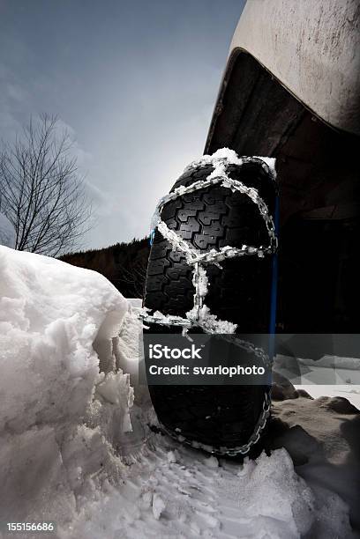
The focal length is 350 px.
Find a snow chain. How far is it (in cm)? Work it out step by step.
Location: (202, 281)
Edge pixels: (215, 159), (221, 453)
Size in pixels = sqrt((221 - 215)^2 + (453 - 159)^2) = 294 px
Real size ≈ 65.8 cm
Distance = focal length * real size / size in pixels = 350 * 65.8 / 294 = 78.3 cm
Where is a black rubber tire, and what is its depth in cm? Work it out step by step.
Location: (223, 298)
Edge pixels: (207, 443), (228, 166)
Size in pixels = sqrt((228 - 207)^2 + (443 - 166)^2) = 278 px
Real size ≈ 64.2 cm
Distance = focal length * real size / size in pixels = 350 * 64.2 / 278 = 80.8 cm
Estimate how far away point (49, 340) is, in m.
0.71
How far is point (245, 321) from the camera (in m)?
0.78
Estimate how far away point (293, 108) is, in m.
1.12
